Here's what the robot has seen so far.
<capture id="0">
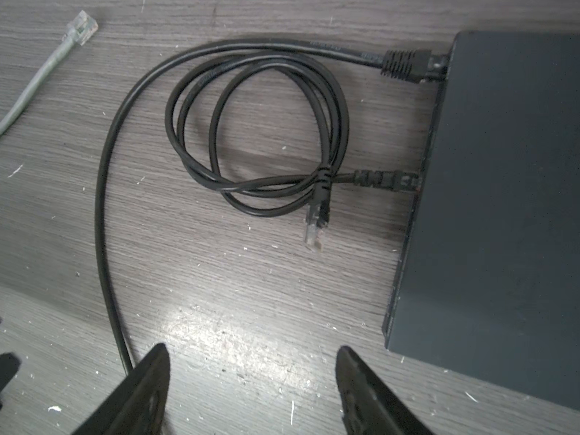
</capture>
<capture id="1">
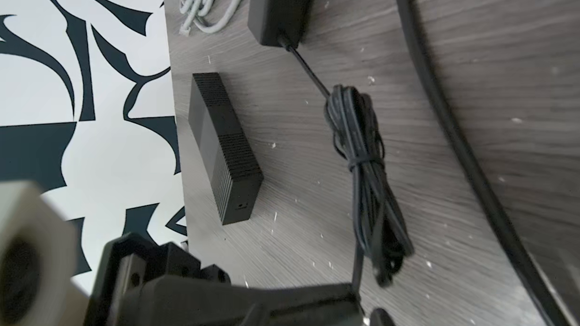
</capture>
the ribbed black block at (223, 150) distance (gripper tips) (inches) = 8.4
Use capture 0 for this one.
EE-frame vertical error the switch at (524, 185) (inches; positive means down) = -1.9
